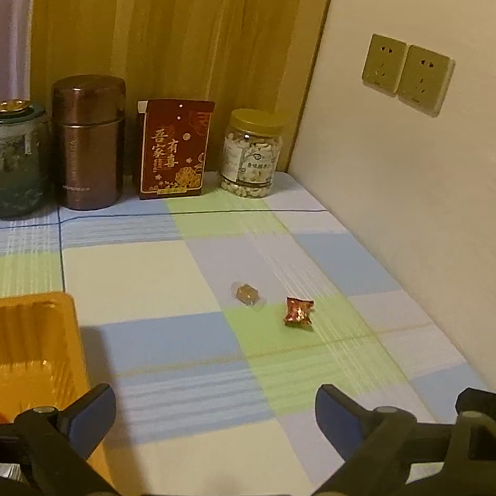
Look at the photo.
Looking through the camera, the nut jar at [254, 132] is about 60.4 cm away.
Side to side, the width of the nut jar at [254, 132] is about 9.5 cm.
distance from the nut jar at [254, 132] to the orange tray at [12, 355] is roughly 49.3 cm
